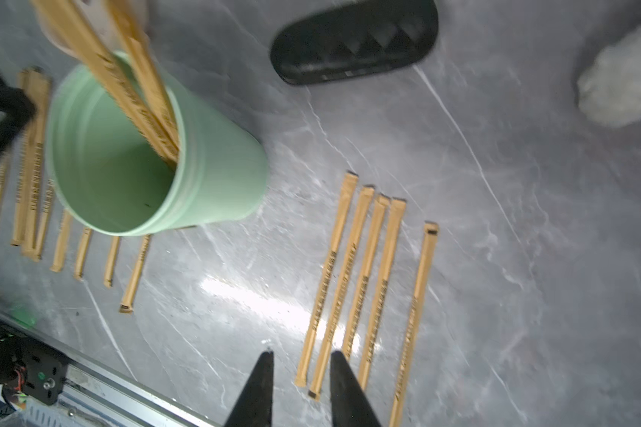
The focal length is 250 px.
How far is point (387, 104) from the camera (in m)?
0.27
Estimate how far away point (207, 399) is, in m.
0.33
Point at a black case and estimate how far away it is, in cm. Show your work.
Position in the image: (350, 39)
Edges: (269, 54), (439, 24)
Span in the image = √((439 − 269)² + (54 − 24)²) = 173 px
Real span ≈ 16.1 cm
Distance = focal length × real span ÷ span in the image = 250 × 16.1 ÷ 173 = 23.3 cm
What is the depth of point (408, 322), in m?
0.28
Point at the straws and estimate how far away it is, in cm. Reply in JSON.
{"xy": [382, 283], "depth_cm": 28.1}
